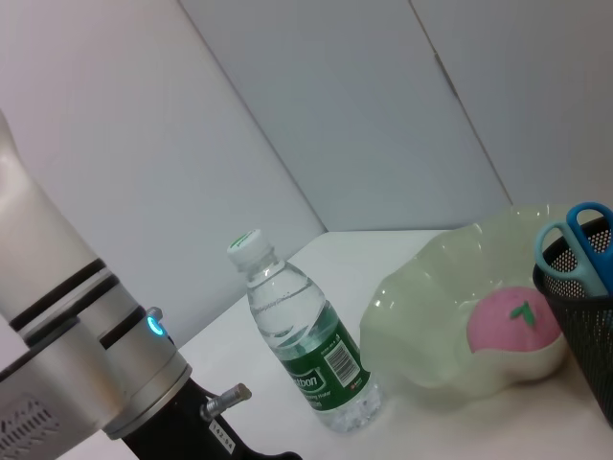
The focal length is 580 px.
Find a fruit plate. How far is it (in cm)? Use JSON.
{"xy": [414, 323], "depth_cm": 51.6}
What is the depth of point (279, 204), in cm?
95.0
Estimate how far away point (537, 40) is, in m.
0.48
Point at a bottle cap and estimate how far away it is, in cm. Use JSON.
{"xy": [252, 246], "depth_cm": 43.2}
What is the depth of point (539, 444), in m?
0.36
